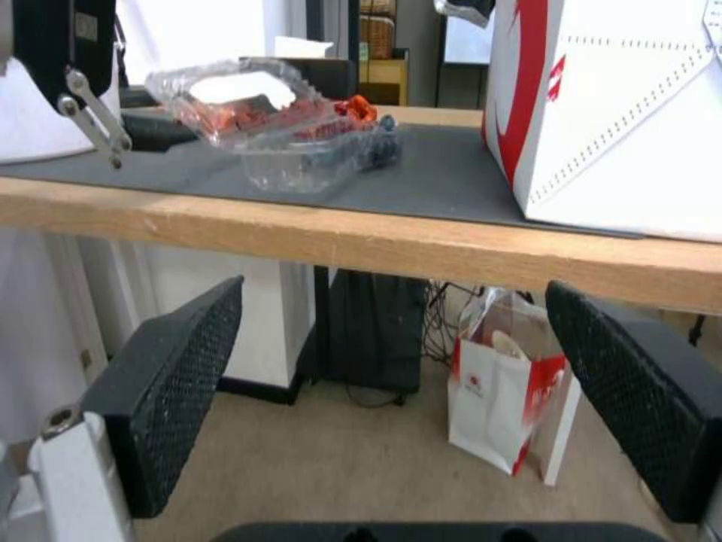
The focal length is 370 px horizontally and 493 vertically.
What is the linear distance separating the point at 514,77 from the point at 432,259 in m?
0.157

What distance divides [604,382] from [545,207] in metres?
0.205

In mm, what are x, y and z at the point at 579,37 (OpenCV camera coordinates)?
(143, -120, 237)

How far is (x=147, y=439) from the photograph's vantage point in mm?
72

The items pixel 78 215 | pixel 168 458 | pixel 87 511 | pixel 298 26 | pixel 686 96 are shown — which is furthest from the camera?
pixel 298 26

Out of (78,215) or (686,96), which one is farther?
(78,215)

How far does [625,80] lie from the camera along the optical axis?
241mm

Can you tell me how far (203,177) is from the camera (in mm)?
365

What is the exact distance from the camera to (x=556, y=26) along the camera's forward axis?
24.1 centimetres

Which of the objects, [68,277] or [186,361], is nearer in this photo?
[186,361]

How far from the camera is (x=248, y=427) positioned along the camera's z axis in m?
1.189

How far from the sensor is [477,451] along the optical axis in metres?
1.117

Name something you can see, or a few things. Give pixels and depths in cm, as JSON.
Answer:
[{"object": "mat", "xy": [444, 177], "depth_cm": 38.0}, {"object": "container", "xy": [625, 113], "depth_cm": 24.7}, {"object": "small paper bag", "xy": [502, 392], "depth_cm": 101.8}]

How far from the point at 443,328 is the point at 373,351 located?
41.7 centimetres

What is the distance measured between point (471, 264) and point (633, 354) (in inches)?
6.97

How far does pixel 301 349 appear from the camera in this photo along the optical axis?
135.9cm

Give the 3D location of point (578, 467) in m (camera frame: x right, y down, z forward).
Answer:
(0.654, 0.429, 1.102)

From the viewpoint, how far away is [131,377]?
77 millimetres
